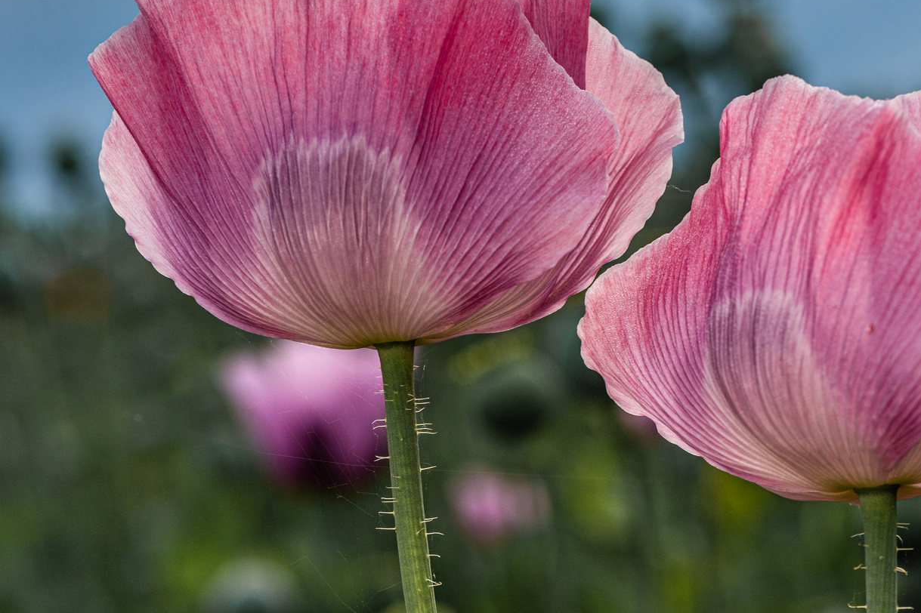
[request] Does the gap between the lens and the blurred purple flower at pixel (310, 411) exceed 100 cm?
[reply] no
[request] Does the gap between the lens and the surface at (524, 178) exceed 17 cm?
[reply] yes
[request] Does the gap between the lens and the surface at (322, 1) exceed 18 cm?
[reply] yes
[request] Does the gap between the lens and the surface at (582, 145) exceed 10 cm?
[reply] yes
[request] Does the gap between the lens and the surface at (514, 97) exceed 50 cm?
[reply] no
[request] What's the 3D distance the blurred purple flower at pixel (310, 411) to the surface at (514, 97)?
[reply] 57.3 cm
[request] So how far is the surface at (582, 145) from the surface at (524, 178)?
[reply] 1.0 cm
